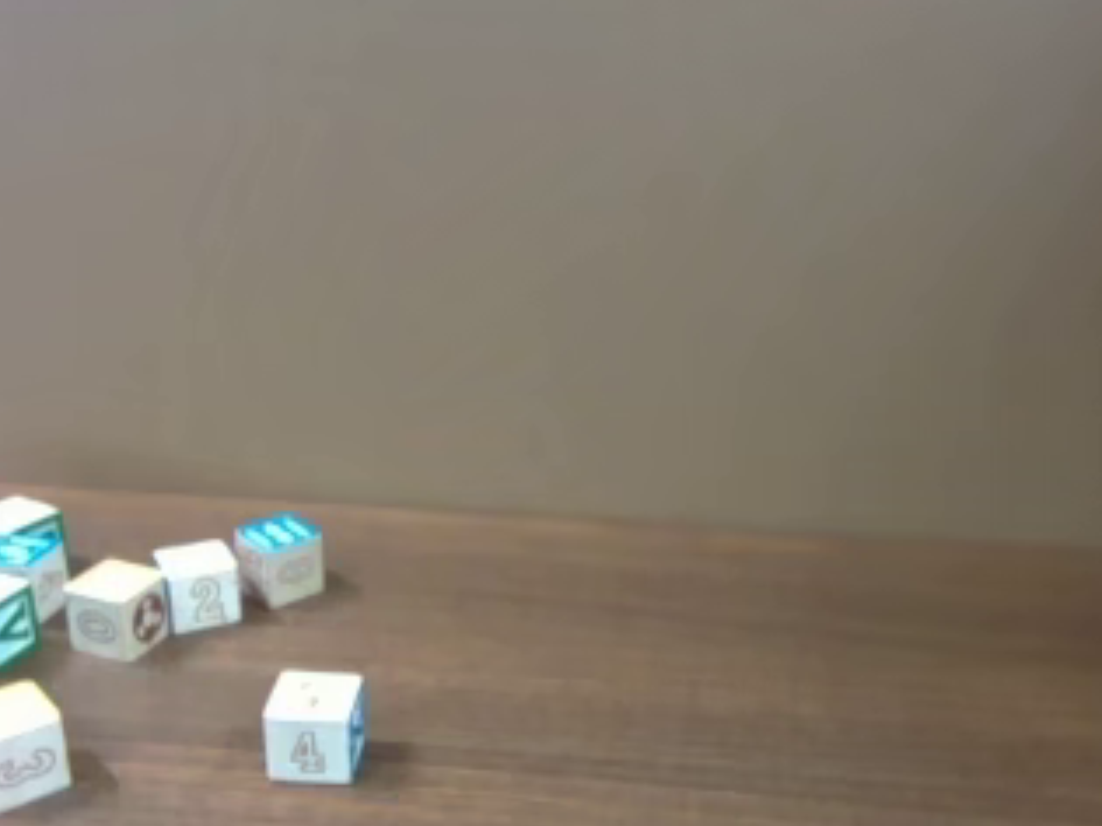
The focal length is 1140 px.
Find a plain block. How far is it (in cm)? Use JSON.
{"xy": [197, 565], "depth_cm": 49.7}
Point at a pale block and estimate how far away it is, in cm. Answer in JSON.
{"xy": [5, 722], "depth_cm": 38.3}
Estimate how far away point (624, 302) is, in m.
0.59
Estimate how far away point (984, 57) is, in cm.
54.2
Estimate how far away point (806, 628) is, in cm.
54.0
